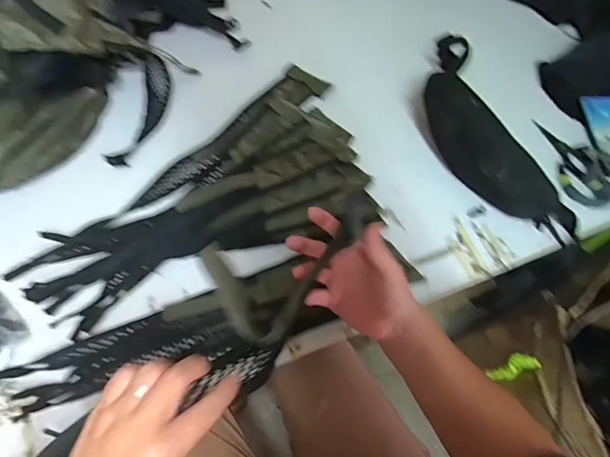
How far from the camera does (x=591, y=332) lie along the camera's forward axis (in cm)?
98.7

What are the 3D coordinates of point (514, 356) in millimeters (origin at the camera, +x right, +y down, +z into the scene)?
(425, 259, 797)

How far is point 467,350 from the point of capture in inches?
43.24

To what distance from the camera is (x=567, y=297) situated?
0.83 metres

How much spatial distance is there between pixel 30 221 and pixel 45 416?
29.9 cm

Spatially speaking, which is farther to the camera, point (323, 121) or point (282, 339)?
point (323, 121)

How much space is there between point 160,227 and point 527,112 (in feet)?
2.22

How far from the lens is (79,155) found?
62.3 centimetres

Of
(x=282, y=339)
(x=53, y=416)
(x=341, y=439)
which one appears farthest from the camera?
(x=341, y=439)

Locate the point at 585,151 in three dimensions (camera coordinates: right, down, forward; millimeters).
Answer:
(471, -130, 660)

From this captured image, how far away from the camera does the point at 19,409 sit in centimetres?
46.3

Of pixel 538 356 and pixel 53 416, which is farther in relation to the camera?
pixel 538 356

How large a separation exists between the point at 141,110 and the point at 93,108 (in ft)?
0.28

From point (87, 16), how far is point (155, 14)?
15.2 centimetres

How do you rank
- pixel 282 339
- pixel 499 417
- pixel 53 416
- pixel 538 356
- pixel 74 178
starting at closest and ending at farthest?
pixel 282 339 → pixel 499 417 → pixel 53 416 → pixel 74 178 → pixel 538 356

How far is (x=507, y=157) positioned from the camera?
1.888 feet

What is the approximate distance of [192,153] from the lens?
601mm

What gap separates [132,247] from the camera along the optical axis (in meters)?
0.55

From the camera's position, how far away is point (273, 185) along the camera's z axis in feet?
1.89

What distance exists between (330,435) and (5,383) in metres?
0.41

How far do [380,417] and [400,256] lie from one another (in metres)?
0.23

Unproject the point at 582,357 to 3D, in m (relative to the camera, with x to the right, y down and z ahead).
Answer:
(0.738, 0.343, 1.045)
